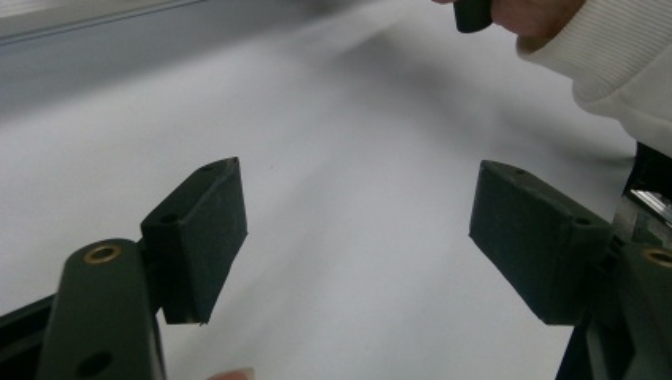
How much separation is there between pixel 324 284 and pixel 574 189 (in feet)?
0.71

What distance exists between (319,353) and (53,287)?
0.10 meters

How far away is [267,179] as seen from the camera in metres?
0.18

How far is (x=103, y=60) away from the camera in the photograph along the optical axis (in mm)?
182

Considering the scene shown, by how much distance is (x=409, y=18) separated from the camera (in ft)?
1.01

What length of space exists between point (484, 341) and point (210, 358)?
0.13m

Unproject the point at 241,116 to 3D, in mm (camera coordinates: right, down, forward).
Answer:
(-52, -41, 193)

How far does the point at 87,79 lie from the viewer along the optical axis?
173mm

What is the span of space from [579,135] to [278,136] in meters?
0.27

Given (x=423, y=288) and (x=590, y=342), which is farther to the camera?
(x=423, y=288)

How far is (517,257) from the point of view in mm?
88

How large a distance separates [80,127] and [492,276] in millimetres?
223

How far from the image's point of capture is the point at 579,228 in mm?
71

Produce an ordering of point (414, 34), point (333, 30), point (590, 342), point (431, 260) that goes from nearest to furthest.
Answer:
1. point (590, 342)
2. point (431, 260)
3. point (333, 30)
4. point (414, 34)

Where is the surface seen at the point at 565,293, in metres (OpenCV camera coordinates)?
(0.052, 0.024, 0.077)

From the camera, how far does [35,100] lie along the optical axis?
0.521 ft

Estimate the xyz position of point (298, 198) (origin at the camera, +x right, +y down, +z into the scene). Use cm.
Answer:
(-1.8, 0.5, 17.7)

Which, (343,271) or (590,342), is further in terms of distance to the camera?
(343,271)

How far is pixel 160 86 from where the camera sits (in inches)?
7.30

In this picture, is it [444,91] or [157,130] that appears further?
[444,91]

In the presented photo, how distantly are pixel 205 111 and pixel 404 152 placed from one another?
0.12 meters

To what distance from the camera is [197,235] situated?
0.248 feet

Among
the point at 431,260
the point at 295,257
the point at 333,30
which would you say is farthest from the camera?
the point at 333,30
